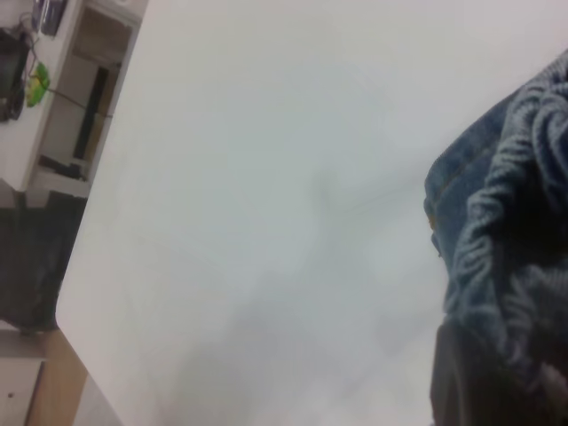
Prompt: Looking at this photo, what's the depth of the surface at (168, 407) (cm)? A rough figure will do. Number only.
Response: 51

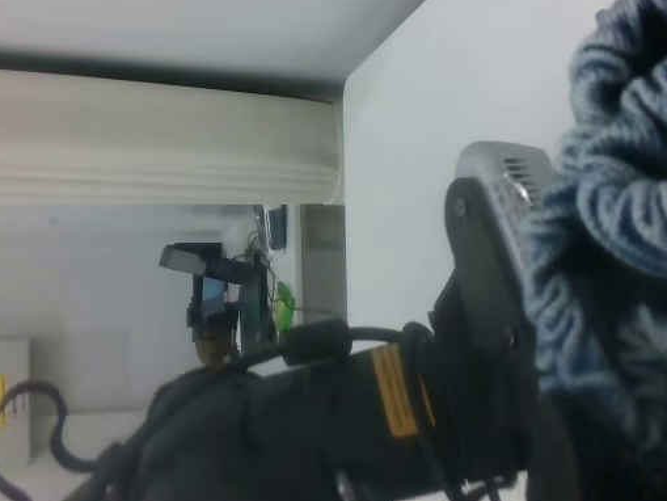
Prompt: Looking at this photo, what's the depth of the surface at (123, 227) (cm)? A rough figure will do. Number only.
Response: 313

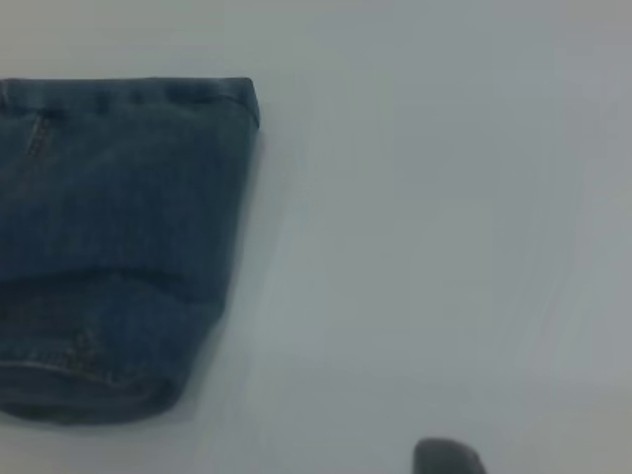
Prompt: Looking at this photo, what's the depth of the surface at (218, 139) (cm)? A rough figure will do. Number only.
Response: 59

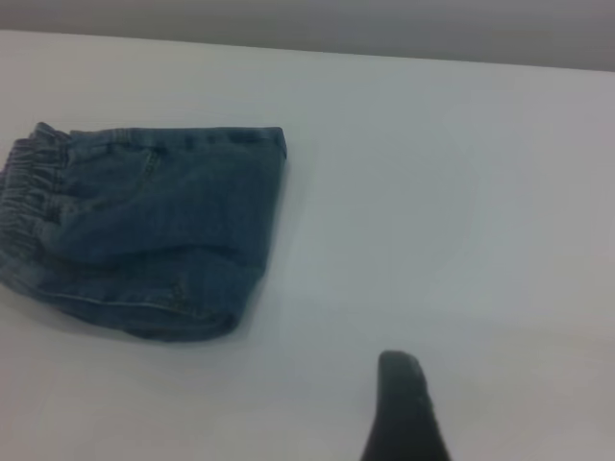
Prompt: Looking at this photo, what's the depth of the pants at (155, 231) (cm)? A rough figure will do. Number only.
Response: 52

